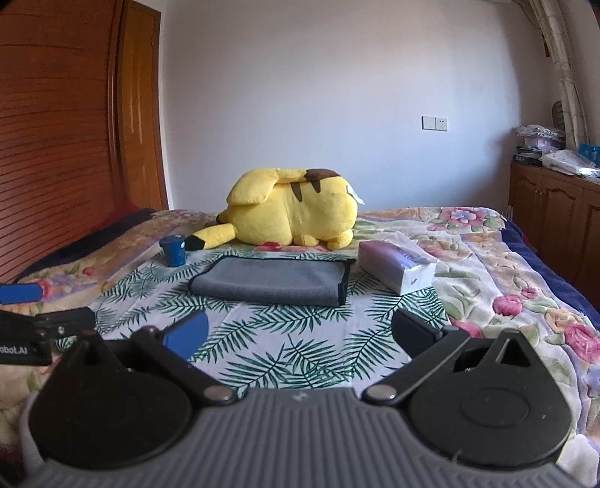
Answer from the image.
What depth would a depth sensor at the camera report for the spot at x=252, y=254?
69.9 cm
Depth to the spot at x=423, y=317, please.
42.0 cm
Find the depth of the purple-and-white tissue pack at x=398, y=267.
48.5 cm
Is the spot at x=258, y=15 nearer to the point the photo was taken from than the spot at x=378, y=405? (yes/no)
no
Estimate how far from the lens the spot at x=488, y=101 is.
134.0 cm
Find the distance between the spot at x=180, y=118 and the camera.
180.4 cm
